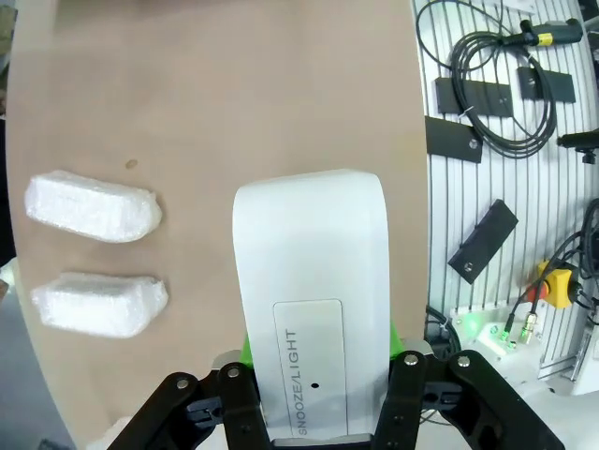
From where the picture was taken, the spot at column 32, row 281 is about 40 centimeters away.
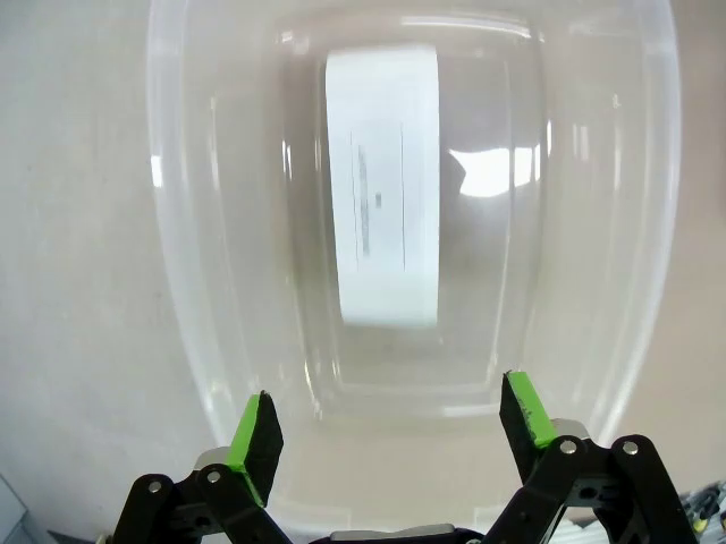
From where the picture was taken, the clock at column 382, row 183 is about 17 centimeters away.
